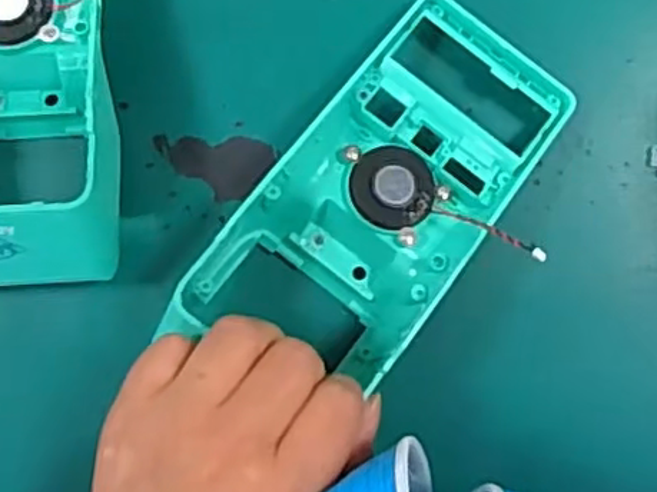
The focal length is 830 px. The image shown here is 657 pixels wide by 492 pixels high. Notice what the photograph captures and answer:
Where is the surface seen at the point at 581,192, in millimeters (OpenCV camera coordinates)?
(109, -23, 353)

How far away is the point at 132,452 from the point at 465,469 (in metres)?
0.133

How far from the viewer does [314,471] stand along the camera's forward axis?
0.266 metres

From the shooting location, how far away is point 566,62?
0.359 metres

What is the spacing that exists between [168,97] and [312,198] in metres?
0.080

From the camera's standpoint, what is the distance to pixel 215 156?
360mm

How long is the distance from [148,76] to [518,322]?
18.9 cm

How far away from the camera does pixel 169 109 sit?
14.08 inches

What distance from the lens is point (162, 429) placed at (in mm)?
274

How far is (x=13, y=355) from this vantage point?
360 millimetres

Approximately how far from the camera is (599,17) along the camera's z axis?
361mm

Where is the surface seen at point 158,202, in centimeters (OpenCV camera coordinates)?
(-7.2, -1.9, 35.7)

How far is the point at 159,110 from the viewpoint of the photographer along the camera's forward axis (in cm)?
35.8

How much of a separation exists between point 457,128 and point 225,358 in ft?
0.437

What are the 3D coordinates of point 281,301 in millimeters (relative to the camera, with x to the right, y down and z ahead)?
(-20, 23, 358)

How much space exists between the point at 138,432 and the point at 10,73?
0.534 ft

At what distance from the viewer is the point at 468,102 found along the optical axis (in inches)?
14.13
